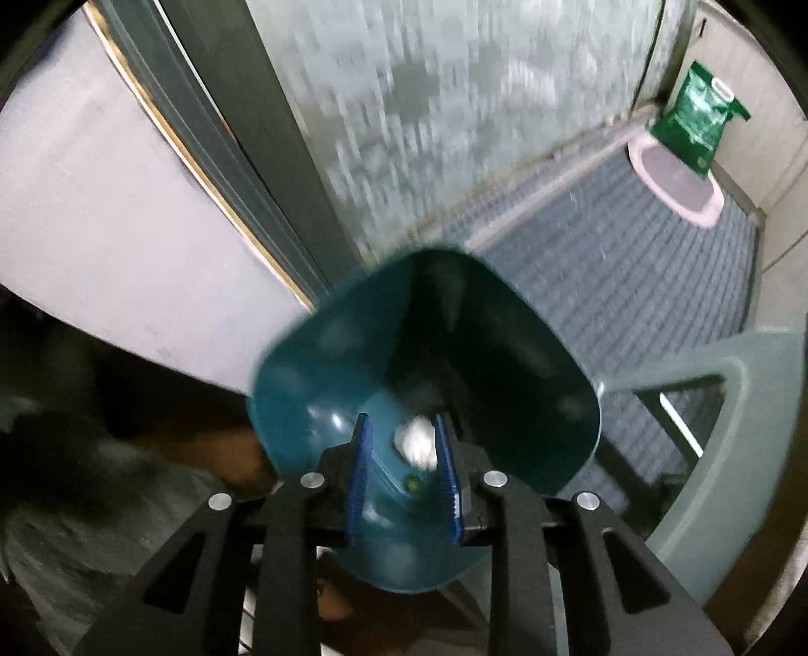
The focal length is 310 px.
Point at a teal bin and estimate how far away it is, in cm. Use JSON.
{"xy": [531, 353], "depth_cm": 25.7}
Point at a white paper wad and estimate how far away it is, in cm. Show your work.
Pixel: (417, 442)
Endpoints: (413, 418), (417, 468)
Span in pixels = sqrt((417 - 413)**2 + (468 - 418)**2) = 50 px
Actual span ~ 7.6 cm
Distance from the camera = focal length * actual span / span in pixels = 310 * 7.6 / 50 = 47.1 cm
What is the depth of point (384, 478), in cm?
44.6
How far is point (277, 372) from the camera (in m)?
0.246
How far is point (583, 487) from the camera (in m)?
0.408
